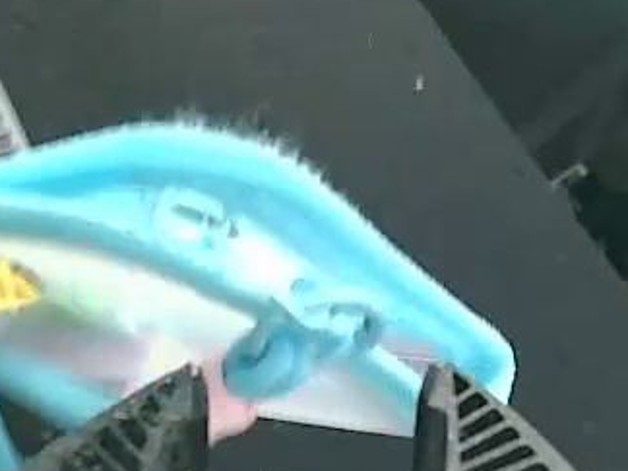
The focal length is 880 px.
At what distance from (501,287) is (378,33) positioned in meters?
0.174

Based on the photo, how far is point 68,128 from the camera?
0.392m

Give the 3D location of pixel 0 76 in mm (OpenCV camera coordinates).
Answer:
(-140, -71, 390)

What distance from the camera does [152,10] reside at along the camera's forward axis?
456 mm

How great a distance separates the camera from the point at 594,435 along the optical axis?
444mm

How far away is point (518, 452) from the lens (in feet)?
0.373

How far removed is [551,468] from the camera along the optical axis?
110mm

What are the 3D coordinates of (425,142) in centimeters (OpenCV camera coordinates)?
(6.3, -5.3, 50.1)

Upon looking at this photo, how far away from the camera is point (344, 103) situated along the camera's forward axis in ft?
1.596

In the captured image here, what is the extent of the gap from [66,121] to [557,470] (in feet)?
1.074

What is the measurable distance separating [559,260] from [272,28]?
207 millimetres

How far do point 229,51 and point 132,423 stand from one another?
372 millimetres

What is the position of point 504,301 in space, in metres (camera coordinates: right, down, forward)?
(0.100, 0.035, 0.463)

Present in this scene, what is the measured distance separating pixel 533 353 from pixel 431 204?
94 mm

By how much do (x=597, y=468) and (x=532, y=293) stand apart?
95mm

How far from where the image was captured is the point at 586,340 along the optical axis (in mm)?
477

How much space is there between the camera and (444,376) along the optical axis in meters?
0.135

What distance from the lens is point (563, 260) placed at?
1.648ft
